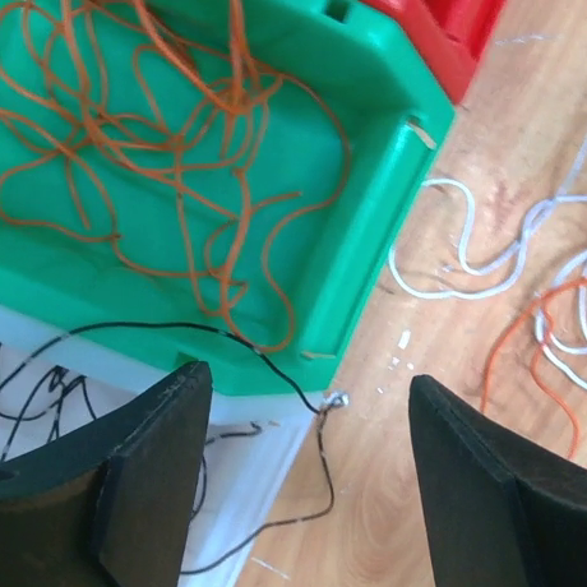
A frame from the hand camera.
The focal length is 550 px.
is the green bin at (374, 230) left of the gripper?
no
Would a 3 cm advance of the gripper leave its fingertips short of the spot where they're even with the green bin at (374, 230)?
yes
